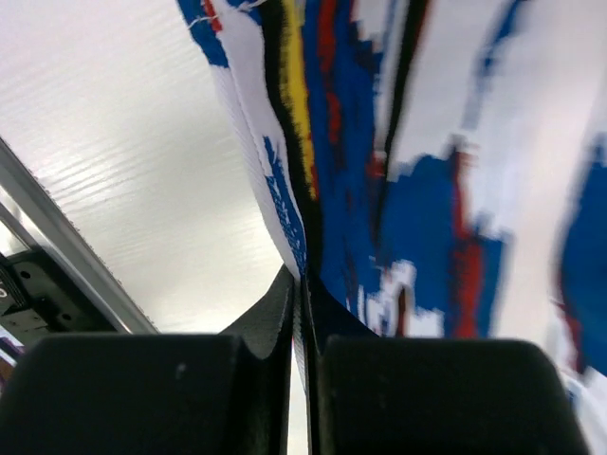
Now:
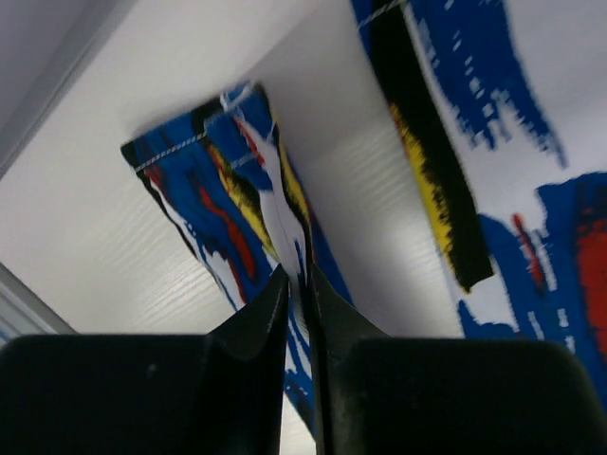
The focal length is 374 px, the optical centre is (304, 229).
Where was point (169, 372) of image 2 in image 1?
on the gripper
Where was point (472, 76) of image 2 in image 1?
out of view
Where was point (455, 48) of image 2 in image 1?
out of view
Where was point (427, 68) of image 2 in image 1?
out of view
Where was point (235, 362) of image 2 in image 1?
on the gripper
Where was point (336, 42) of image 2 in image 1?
out of view
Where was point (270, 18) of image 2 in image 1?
out of view
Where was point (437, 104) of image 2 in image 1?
out of view
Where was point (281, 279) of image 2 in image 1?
on the gripper
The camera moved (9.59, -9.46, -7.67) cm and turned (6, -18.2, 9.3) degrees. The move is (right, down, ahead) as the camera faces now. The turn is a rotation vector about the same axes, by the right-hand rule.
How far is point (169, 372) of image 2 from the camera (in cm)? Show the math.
Same point in image 1: it moves with the camera, so can't triangulate
Depth ≈ 3.3 cm
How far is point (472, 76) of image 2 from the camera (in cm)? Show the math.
Same point in image 1: out of view, so can't triangulate
Depth ≈ 14.9 cm
